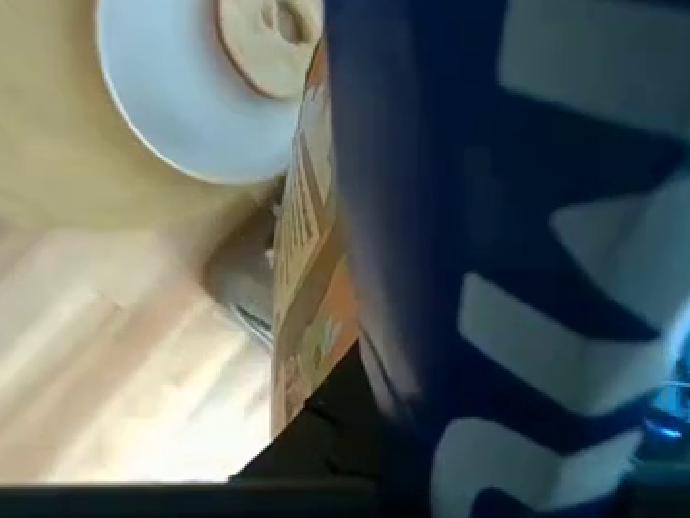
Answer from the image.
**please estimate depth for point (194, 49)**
Point (194, 49) sits about 15.2 inches away.

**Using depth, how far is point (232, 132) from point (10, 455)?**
Around 9.9 inches, point to point.

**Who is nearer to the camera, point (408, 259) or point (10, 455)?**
Point (408, 259) sits closer.

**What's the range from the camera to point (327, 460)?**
It's roughly 2.5 inches from the lens.

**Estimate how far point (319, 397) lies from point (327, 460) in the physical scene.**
My estimate is 0.6 inches.

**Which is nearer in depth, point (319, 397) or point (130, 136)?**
Point (319, 397) is the nearer one.

